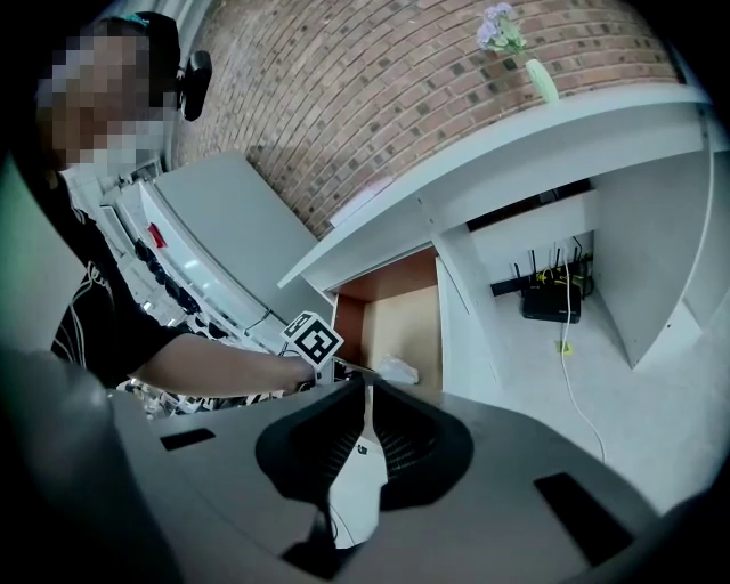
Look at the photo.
The 3D distance between the spot at column 370, row 366 and the spot at column 332, row 268 comes to 11 in.
Between the spot at column 462, row 178 and the spot at column 332, row 268, the one closer to the camera is the spot at column 462, row 178.
The spot at column 370, row 366 is at a depth of 17 in.
Looking through the camera, the spot at column 267, row 246 is about 30 in away.
Out of the spot at column 487, row 169 and the spot at column 297, row 205, the one further from the camera is the spot at column 297, row 205.
The depth at the spot at column 371, row 280 is 15 in.
